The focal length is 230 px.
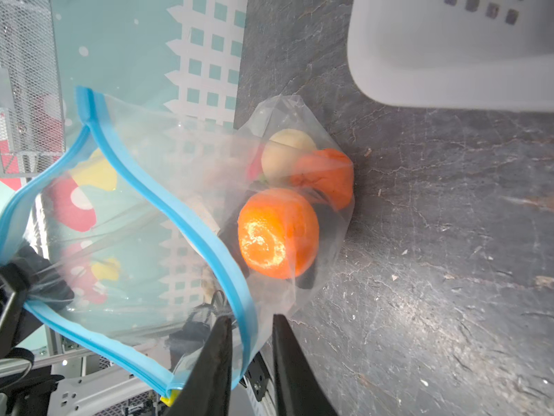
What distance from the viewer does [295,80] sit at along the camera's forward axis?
0.336 m

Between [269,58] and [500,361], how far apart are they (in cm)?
43.3

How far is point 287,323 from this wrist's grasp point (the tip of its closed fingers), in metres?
0.017

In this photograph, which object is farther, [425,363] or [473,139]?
[425,363]

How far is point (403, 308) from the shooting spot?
0.217m

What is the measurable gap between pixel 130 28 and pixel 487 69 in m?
0.610

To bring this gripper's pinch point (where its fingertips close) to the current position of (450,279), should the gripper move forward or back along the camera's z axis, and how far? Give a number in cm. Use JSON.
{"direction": "forward", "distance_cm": 9.2}

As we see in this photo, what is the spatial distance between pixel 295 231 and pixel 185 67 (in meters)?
0.538

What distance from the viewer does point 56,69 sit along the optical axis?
1.330 feet

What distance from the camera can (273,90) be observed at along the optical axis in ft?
1.270

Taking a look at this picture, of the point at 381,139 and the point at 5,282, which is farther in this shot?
the point at 381,139

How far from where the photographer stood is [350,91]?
256 mm

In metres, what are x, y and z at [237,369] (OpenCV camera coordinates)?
(-0.019, 0.068, 0.106)

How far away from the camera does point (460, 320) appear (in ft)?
0.602

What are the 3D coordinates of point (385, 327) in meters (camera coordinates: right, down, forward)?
(0.099, 0.103, 0.232)

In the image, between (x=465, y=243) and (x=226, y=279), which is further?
(x=465, y=243)

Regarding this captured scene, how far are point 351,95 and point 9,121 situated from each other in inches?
23.54

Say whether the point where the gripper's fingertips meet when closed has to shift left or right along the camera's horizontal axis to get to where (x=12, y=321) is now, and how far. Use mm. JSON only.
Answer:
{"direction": "left", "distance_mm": 137}

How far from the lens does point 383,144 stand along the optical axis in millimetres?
227

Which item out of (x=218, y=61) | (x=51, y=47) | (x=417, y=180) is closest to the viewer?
(x=417, y=180)

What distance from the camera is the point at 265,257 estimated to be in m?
0.166

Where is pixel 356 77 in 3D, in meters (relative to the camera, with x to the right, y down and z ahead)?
(0.039, -0.062, 0.121)

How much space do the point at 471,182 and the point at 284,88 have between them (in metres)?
0.272

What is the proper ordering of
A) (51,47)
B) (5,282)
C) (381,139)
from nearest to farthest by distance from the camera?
1. (5,282)
2. (381,139)
3. (51,47)

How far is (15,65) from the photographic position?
0.363 m

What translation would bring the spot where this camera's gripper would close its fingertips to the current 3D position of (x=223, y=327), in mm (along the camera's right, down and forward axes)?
(-9, -5, -8)

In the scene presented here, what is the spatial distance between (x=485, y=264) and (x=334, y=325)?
0.541 feet
